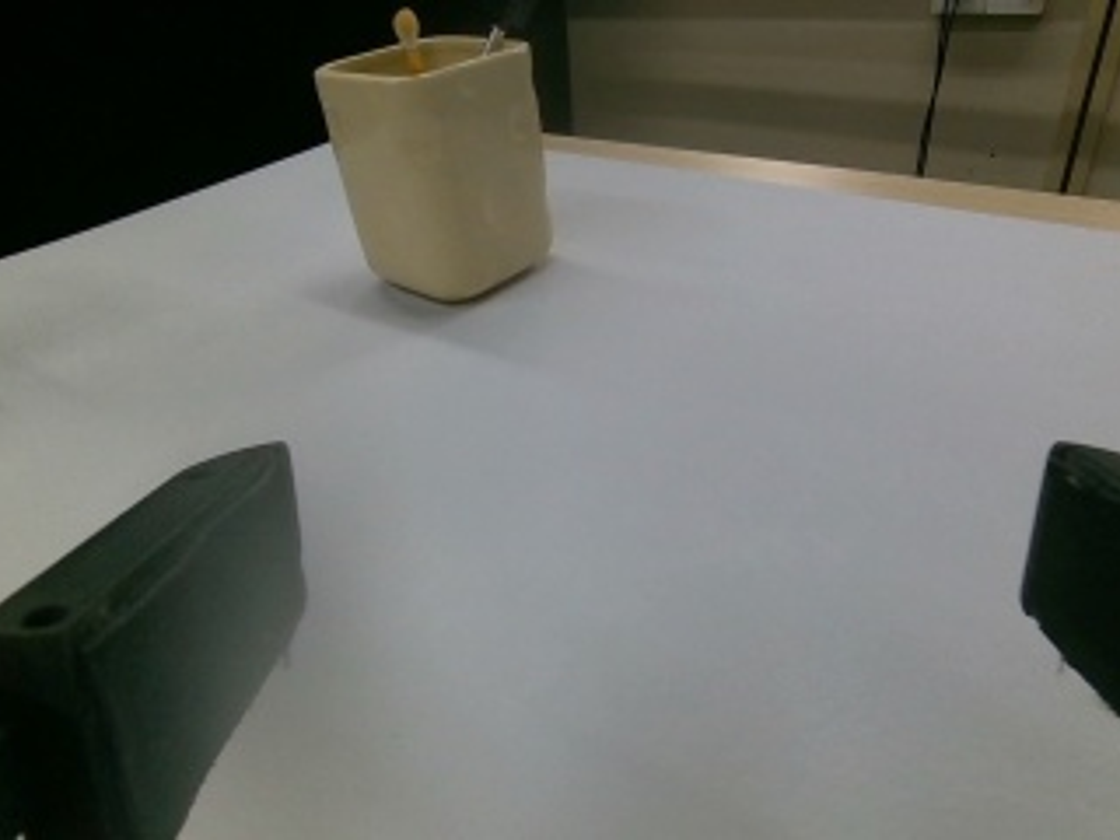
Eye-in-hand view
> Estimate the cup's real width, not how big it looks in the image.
0.098 m.
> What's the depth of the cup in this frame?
0.332 m.
